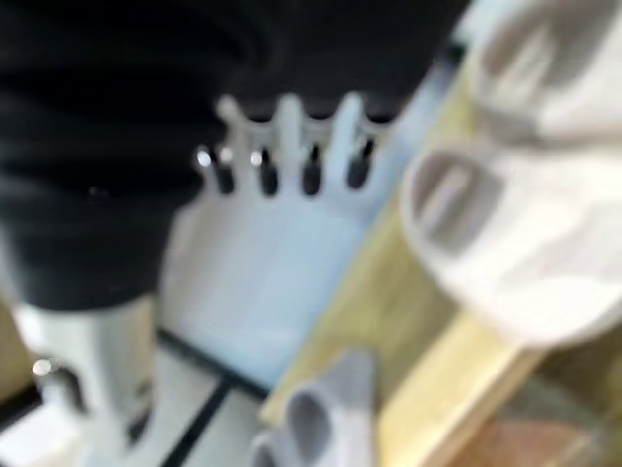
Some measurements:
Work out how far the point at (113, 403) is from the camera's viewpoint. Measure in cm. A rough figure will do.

11

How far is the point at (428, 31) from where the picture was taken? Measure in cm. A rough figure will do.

6

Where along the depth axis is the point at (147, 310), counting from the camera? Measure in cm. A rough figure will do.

9

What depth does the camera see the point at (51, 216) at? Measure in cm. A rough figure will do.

6

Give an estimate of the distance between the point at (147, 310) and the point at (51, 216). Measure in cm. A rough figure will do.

4

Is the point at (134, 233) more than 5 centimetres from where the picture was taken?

yes

